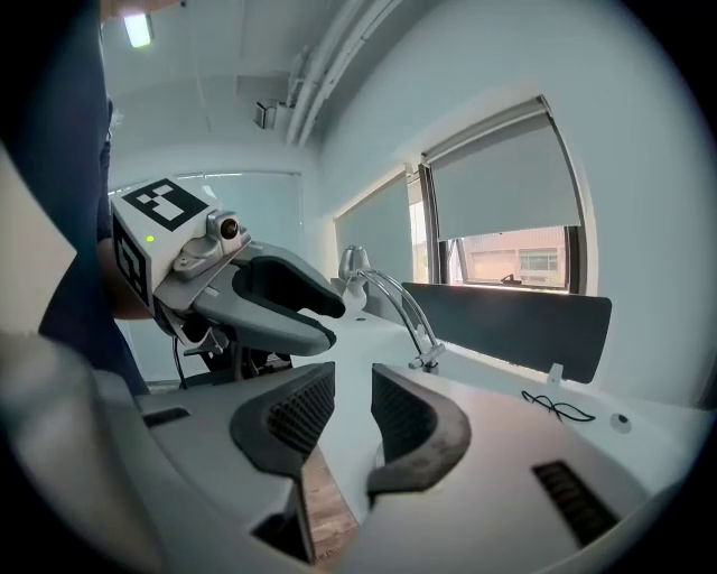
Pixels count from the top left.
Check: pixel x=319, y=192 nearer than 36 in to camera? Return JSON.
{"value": false}
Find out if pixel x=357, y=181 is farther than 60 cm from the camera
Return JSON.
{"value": true}
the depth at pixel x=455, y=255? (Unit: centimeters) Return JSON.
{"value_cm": 109.6}
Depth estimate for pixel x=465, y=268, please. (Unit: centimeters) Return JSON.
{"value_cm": 111.3}
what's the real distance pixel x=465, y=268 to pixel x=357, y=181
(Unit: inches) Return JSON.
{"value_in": 43.2}
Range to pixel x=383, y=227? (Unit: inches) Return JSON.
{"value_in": 50.0}
